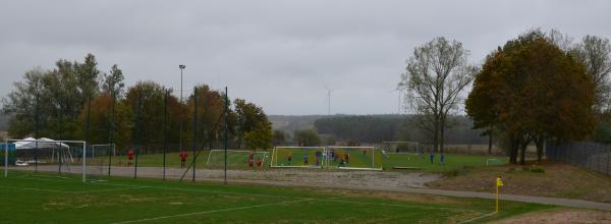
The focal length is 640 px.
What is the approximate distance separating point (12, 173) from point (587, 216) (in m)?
33.1

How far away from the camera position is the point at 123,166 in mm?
50406

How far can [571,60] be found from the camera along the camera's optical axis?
44.3 m

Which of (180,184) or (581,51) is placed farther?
(581,51)

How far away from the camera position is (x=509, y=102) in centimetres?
4091

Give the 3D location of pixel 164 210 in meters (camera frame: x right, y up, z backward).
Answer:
(-4.53, -3.15, -20.58)

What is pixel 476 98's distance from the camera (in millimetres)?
44500

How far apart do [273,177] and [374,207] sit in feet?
56.2

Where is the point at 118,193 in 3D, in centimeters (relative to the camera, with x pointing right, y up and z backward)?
(-762, -334, -2616)

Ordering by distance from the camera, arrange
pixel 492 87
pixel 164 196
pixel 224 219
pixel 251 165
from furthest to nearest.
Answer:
1. pixel 251 165
2. pixel 492 87
3. pixel 164 196
4. pixel 224 219

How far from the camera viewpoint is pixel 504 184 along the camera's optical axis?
3091 centimetres

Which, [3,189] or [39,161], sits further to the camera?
[39,161]

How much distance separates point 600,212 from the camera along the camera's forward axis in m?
21.2

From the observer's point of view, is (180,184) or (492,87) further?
(492,87)

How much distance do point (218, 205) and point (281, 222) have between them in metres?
5.30

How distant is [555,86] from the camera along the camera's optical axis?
129ft

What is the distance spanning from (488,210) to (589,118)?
23.3 m

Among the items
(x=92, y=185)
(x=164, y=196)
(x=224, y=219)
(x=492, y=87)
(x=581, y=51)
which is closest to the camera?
(x=224, y=219)

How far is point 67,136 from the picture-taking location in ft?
242

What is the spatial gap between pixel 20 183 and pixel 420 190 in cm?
1921

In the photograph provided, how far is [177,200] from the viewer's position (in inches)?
949

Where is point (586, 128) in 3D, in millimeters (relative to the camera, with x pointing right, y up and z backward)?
(18488, -1107, -42250)

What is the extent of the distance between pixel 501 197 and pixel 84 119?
180ft
